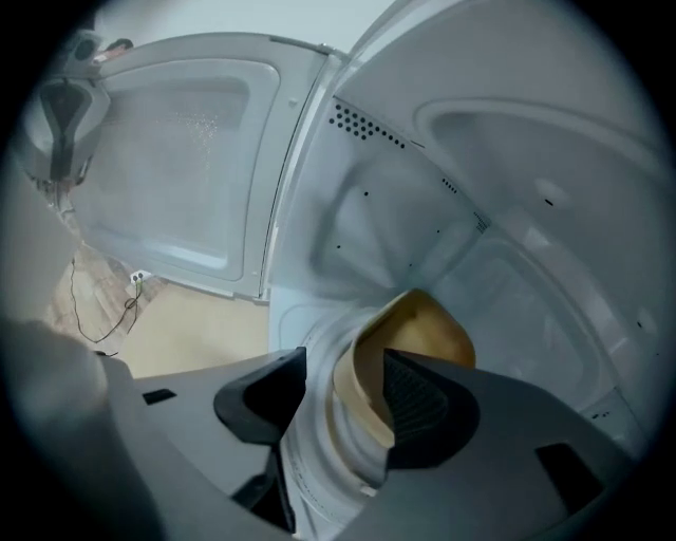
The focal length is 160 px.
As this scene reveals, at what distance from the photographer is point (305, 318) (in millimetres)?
164

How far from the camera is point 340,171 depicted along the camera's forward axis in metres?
0.11

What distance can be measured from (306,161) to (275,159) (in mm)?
24

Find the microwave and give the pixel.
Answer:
[498, 180]

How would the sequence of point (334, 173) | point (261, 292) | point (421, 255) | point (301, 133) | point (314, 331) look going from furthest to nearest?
point (421, 255)
point (261, 292)
point (314, 331)
point (334, 173)
point (301, 133)

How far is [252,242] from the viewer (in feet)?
0.46

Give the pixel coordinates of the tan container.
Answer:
[427,322]

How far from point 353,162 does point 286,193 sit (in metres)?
0.06

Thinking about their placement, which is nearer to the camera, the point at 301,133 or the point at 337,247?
the point at 301,133

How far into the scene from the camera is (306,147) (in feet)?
0.30

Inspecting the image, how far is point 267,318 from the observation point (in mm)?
188

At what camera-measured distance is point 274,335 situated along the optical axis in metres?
0.14

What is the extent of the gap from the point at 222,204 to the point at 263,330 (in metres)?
0.14

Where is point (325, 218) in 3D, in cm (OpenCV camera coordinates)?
(-1.3, -4.6, 13.6)

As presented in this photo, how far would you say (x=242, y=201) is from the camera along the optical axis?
0.12 m

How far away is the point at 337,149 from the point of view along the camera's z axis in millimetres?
95

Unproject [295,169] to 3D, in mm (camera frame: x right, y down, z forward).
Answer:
(-33, -73, 102)

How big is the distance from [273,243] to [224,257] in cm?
6.2

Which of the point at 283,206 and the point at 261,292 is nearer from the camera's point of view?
the point at 283,206
